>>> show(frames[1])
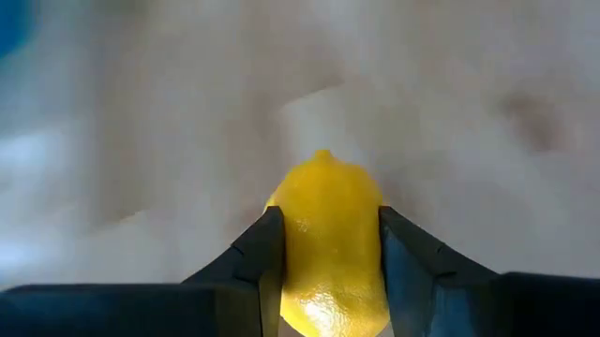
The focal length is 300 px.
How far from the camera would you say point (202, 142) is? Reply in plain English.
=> 16.8 centimetres or so.
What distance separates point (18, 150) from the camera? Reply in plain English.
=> Its depth is about 19.1 centimetres.
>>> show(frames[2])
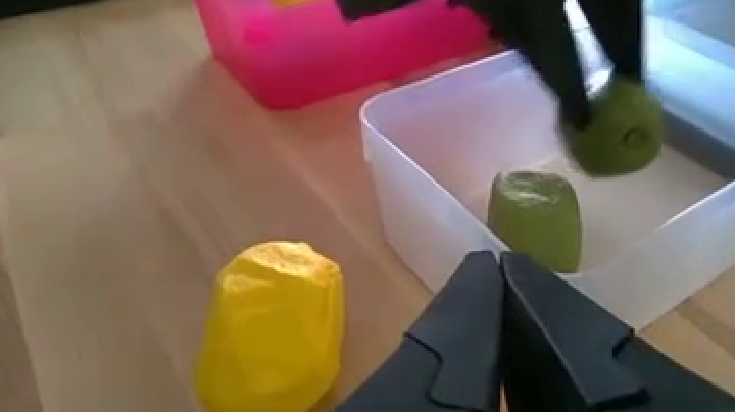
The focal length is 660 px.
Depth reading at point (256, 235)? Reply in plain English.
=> The depth is 31.6 centimetres.
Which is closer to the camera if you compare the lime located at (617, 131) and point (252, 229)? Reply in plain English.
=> The lime located at (617, 131) is nearer the lens.
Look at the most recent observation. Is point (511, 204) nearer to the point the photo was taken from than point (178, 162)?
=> Yep.
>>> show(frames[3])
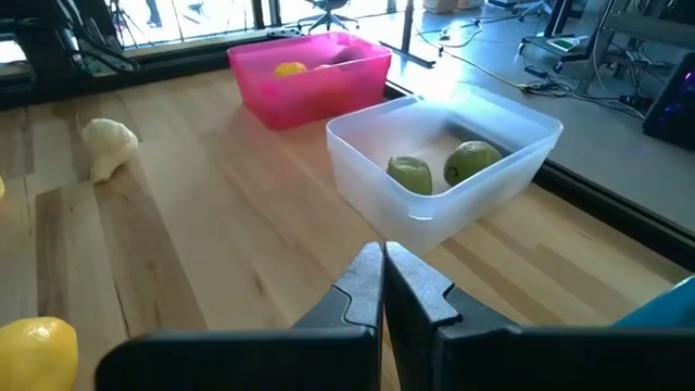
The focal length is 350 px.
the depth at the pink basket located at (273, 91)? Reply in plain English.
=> Estimated at 38.4 centimetres.
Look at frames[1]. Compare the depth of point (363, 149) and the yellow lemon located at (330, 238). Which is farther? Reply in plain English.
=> Farther: point (363, 149)
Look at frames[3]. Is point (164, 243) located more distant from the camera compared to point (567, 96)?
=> Nope.
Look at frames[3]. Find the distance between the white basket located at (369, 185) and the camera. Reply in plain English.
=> Looks like 27.0 centimetres.
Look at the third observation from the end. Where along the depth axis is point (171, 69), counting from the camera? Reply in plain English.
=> Looks like 19.0 centimetres.
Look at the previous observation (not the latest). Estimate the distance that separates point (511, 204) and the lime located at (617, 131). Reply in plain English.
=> Roughly 5.8 centimetres.
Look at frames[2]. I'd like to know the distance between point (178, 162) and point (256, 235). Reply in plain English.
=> My estimate is 7.8 centimetres.
